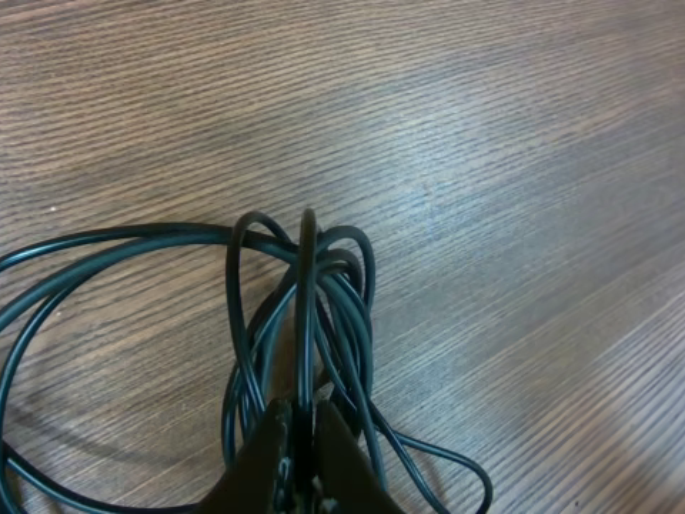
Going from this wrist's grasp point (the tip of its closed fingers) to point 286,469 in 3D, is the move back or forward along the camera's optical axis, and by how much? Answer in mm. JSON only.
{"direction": "back", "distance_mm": 20}

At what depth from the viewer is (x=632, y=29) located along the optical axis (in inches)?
11.25

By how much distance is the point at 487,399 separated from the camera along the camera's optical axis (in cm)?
23.0

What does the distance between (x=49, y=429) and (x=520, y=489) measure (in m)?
0.219

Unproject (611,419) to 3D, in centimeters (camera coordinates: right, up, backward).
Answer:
(15.5, -9.4, -27.8)

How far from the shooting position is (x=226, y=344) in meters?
0.166

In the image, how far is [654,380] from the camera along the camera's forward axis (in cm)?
30.0

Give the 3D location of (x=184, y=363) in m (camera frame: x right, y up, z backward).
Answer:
(-0.055, -0.037, -0.158)

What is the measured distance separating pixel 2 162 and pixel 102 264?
0.042 m

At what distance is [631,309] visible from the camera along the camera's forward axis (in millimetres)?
286

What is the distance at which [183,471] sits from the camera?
0.158 metres

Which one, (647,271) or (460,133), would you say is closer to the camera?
(460,133)

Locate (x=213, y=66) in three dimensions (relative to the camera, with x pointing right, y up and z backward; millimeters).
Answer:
(-47, 68, -163)

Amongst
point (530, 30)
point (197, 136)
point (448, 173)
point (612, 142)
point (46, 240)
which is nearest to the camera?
point (46, 240)

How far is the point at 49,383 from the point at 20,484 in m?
0.032

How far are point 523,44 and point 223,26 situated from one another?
15.6 cm

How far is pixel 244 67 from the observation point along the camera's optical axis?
16.8 centimetres

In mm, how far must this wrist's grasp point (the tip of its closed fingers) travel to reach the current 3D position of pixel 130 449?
89

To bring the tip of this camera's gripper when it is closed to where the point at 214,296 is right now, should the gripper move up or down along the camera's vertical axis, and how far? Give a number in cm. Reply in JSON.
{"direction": "up", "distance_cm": 2.0}

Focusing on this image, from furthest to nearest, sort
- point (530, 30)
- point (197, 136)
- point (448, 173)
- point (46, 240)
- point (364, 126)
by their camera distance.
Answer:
1. point (530, 30)
2. point (448, 173)
3. point (364, 126)
4. point (197, 136)
5. point (46, 240)

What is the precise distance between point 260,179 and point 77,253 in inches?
2.67

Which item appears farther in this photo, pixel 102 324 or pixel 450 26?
pixel 450 26

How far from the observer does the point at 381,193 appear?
19.8 centimetres

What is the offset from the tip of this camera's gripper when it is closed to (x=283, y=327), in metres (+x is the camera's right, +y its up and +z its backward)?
(-0.014, 0.007, -0.079)

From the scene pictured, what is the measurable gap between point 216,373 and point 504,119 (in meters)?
0.180

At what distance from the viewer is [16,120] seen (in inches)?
5.24

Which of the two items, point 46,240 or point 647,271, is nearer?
point 46,240
